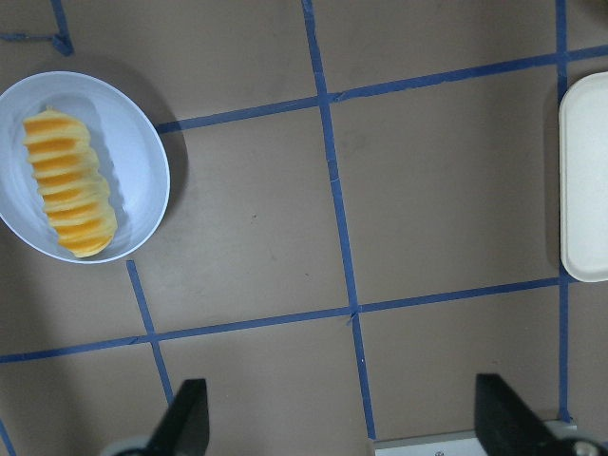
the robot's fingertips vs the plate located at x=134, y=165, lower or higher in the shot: lower
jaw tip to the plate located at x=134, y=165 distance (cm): 39
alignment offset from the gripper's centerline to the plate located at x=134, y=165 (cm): 20 left / 9 up
